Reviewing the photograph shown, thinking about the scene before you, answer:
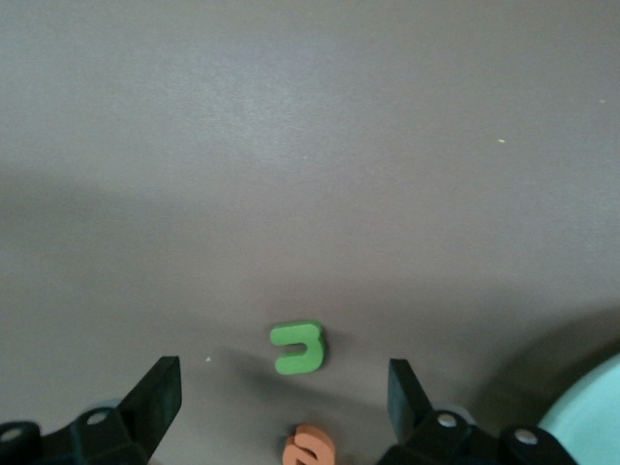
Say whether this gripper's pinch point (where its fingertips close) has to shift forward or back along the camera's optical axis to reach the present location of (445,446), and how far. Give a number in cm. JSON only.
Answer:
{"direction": "back", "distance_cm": 6.8}

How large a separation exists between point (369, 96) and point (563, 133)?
0.288 feet

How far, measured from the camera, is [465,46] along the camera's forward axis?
0.169 m

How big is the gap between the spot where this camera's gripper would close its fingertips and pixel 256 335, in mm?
31

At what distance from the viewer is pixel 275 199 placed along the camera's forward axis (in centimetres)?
18.4

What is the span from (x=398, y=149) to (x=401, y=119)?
0.046ft

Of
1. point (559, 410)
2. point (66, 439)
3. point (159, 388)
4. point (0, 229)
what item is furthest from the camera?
point (0, 229)

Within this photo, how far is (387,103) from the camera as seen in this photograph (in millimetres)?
175

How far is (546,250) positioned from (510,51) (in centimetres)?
9.1

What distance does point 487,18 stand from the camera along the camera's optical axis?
168 mm

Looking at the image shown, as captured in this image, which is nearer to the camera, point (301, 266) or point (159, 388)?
point (159, 388)

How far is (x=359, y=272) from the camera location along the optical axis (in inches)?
7.09

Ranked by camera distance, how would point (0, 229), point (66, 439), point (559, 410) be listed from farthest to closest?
1. point (0, 229)
2. point (559, 410)
3. point (66, 439)

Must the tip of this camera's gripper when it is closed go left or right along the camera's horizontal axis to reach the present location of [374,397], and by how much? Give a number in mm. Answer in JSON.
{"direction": "right", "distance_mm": 41}

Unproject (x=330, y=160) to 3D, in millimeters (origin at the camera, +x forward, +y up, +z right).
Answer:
(180, 35, 9)

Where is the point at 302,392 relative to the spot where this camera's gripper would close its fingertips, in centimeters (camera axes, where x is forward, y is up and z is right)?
(2.3, -2.0, 0.6)

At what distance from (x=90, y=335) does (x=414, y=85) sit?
0.688ft

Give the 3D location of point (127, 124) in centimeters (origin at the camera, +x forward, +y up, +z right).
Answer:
(19.3, 5.7, -9.6)

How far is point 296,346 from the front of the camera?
0.185 meters

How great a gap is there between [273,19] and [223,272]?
0.126 meters

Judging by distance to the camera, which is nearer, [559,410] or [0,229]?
[559,410]

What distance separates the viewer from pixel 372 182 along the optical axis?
17.8cm

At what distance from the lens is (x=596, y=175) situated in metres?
0.165

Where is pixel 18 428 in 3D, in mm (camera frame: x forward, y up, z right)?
(103, -54, -81)

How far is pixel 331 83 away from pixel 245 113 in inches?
1.74

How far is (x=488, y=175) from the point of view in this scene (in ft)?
0.559

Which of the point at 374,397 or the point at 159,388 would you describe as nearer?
the point at 159,388
